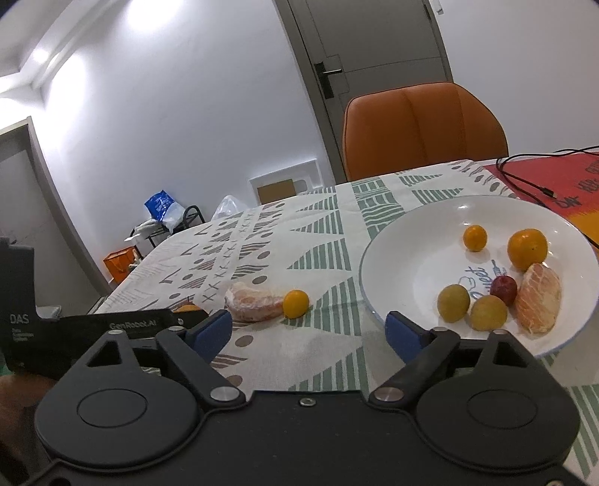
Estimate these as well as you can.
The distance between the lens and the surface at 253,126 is 1.5 m.
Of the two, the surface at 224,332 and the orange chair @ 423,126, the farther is the orange chair @ 423,126.
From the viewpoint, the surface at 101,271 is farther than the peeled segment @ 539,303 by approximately 2.1 m.
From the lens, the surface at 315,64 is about 1.3 m away.
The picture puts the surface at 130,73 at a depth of 1.4 m.
